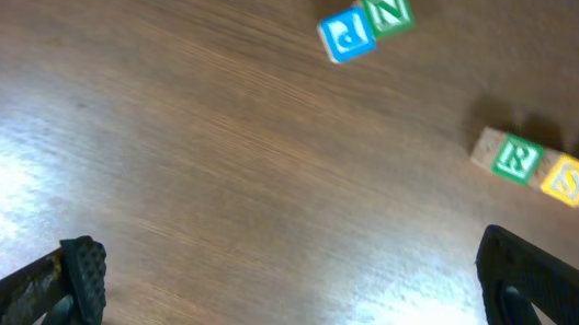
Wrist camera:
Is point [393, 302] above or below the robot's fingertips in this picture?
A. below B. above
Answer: A.
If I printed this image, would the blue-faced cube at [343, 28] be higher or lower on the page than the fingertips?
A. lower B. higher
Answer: B.
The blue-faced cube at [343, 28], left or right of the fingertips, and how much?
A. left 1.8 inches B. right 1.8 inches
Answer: B.
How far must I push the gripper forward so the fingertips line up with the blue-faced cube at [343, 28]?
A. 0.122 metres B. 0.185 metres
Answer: B.
